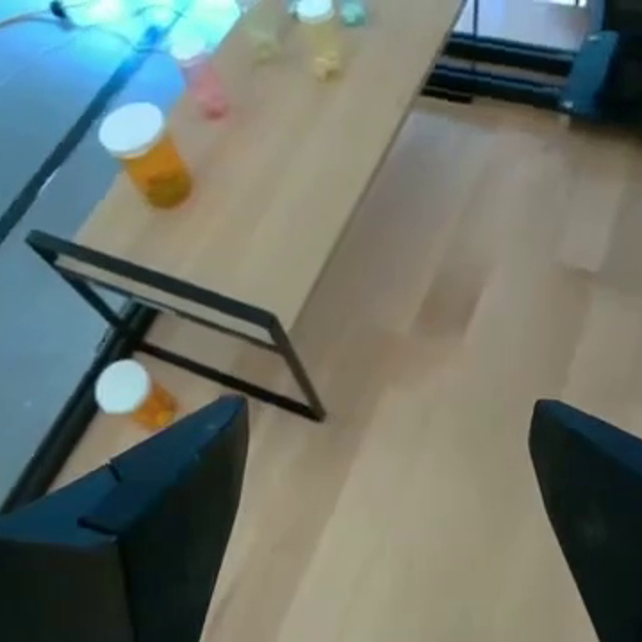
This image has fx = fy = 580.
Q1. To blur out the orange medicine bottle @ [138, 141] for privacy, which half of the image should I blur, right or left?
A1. left

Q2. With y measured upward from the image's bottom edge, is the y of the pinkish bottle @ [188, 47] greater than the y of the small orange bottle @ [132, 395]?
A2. yes

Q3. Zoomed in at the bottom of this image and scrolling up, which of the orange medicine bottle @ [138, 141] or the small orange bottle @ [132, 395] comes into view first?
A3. the small orange bottle

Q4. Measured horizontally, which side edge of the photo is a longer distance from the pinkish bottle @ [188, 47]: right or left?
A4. right

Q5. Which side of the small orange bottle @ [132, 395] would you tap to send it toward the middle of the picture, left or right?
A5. left

